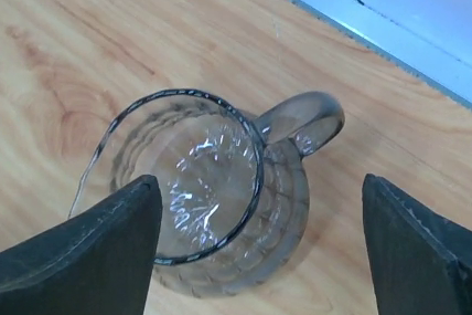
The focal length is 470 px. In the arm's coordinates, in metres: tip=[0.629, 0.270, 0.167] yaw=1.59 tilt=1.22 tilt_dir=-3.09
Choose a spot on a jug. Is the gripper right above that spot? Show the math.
Jug: at (223, 156)
Spot straight below the gripper: (266, 228)
Error right in the picture ≈ -0.025 m
Error up in the picture ≈ 0.040 m
Picture right, in the arm's axes = (cos(yaw), sin(yaw)) = (cos(1.59), sin(1.59)) = (-0.019, 1.000)
Picture up, in the arm's axes = (-sin(yaw), cos(yaw)) = (-1.000, -0.019)
Move = error right × picture right + error up × picture up = -0.025 × (-0.019, 1.000) + 0.040 × (-1.000, -0.019) = (-0.040, -0.026) m
Goal = tip + move = (0.629, 0.270) + (-0.040, -0.026) = (0.589, 0.244) m
Distance to move = √((-0.040)² + (-0.026)²) = 0.048 m
Lined up (within 0.02 m)? 0.048 ≥ 0.02, so no
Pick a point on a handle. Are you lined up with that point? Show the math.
Handle: at (303, 118)
Spot straight below the gripper: (266, 228)
Error right in the picture ≈ 0.019 m
Error up in the picture ≈ 0.047 m
Picture right, in the arm's axes = (cos(yaw), sin(yaw)) = (cos(1.59), sin(1.59)) = (-0.019, 1.000)
Picture up, in the arm's axes = (-sin(yaw), cos(yaw)) = (-1.000, -0.019)
Move = error right × picture right + error up × picture up = 0.019 × (-0.019, 1.000) + 0.047 × (-1.000, -0.019) = (-0.047, 0.018) m
Goal = tip + move = (0.629, 0.270) + (-0.047, 0.018) = (0.582, 0.288) m
Distance to move = √((-0.047)² + 0.018²) = 0.050 m
Lined up (within 0.02 m)? 0.050 ≥ 0.02, so no
